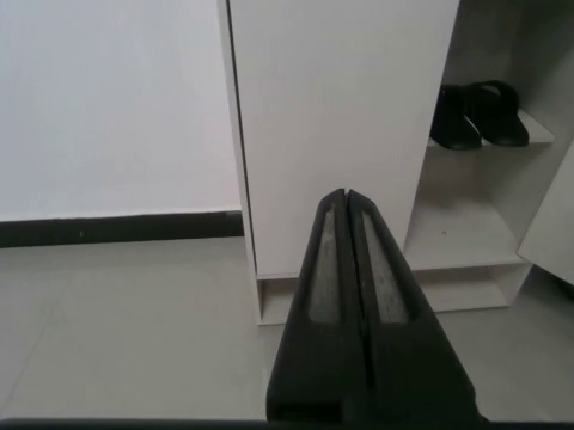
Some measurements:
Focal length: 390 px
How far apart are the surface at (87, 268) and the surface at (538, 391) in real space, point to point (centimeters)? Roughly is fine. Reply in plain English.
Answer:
Roughly 97 centimeters in a straight line.
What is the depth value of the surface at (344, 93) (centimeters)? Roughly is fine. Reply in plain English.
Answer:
It's about 49 centimeters away.
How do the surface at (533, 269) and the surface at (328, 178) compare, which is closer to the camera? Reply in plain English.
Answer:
The nearer one is the surface at (328, 178).
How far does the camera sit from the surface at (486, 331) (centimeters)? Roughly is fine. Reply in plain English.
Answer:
It's roughly 76 centimeters from the lens.
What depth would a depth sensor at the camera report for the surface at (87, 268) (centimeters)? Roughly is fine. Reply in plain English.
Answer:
It's roughly 91 centimeters from the lens.
